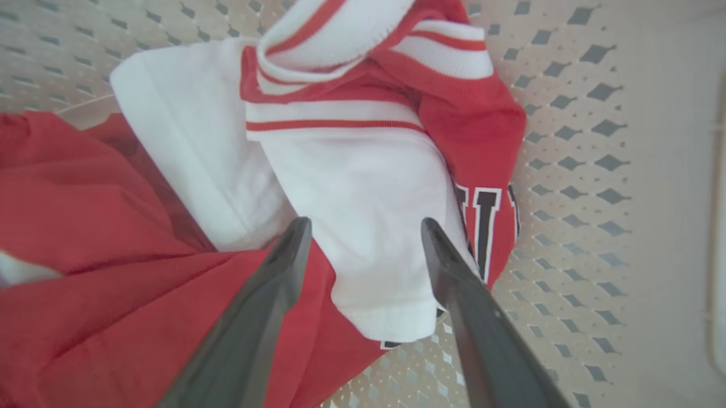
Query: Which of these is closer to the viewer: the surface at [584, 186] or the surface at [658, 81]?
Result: the surface at [658, 81]
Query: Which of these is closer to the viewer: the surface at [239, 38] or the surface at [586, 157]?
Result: the surface at [586, 157]
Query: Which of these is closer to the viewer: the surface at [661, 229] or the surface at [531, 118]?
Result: the surface at [661, 229]
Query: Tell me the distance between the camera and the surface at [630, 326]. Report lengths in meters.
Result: 0.104 meters
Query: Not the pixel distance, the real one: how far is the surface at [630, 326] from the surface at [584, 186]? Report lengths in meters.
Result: 0.059 meters
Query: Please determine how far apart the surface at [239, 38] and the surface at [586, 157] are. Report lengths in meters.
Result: 0.171 meters
